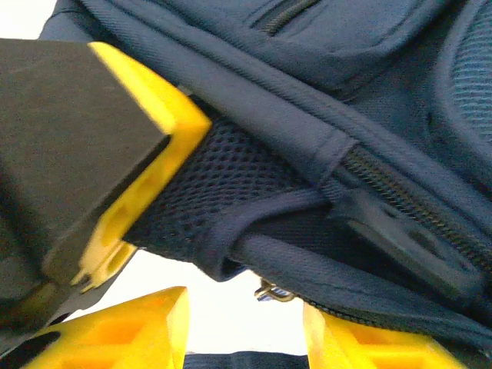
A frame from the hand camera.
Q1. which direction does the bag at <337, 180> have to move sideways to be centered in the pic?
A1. left

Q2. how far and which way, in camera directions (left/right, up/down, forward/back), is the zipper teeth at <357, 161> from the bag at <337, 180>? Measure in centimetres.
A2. right 0.4 cm, up 0.4 cm, back 0.2 cm

